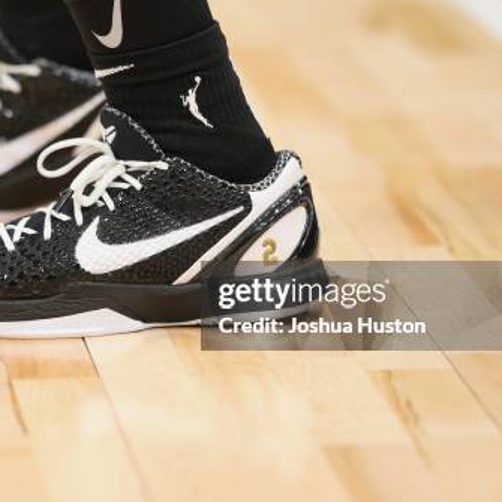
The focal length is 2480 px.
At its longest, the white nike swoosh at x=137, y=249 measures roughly 0.1 m.
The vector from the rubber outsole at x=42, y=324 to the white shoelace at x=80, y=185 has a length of 0.1 m.
